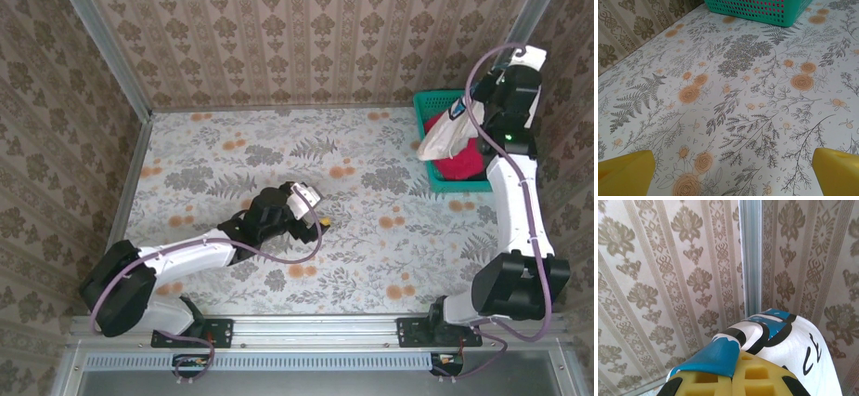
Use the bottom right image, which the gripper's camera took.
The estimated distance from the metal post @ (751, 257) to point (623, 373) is 0.493 meters.
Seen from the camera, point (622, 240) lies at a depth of 0.310 meters.
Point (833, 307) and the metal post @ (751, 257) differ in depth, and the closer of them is point (833, 307).
